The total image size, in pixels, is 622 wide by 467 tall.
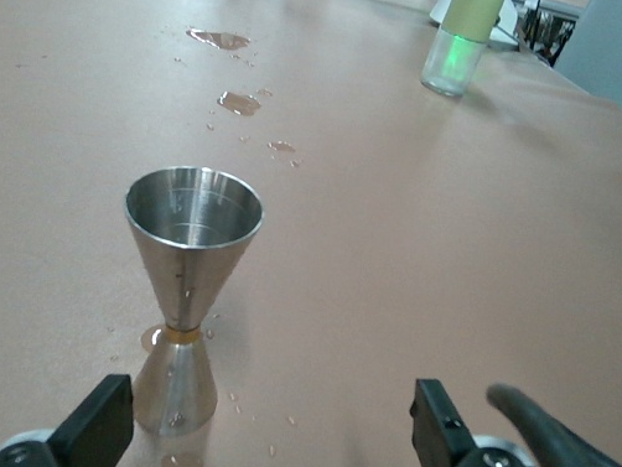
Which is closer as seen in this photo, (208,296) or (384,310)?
(208,296)

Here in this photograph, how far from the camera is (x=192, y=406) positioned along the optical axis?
0.22 meters

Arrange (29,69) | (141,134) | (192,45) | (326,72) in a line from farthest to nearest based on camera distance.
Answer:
(326,72), (192,45), (29,69), (141,134)

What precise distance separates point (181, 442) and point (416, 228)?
10.34 inches

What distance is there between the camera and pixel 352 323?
306 millimetres

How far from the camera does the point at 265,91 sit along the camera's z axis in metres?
0.57

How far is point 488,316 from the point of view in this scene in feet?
1.13

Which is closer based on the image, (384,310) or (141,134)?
(384,310)

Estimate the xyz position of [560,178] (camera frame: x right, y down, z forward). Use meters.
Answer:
(0.299, -0.065, 0.575)

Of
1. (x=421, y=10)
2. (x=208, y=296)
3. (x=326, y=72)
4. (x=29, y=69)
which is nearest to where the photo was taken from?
(x=208, y=296)

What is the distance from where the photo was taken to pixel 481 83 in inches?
32.36

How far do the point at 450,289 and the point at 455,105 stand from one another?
42.3 cm

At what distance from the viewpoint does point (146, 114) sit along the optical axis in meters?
0.45

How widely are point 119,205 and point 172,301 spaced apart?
0.19 metres

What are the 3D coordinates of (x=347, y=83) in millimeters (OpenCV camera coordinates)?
(51, -208, 661)

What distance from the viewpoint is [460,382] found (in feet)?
0.95

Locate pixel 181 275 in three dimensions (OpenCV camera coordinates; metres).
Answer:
(-0.044, 0.014, 0.161)

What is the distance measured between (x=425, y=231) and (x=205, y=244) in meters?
0.26

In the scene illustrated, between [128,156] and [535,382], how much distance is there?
34.2 cm

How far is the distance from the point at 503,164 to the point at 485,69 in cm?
42.4

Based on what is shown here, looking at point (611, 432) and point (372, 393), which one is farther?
point (611, 432)

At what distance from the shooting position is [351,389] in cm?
26.7

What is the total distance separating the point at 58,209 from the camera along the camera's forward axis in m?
0.32
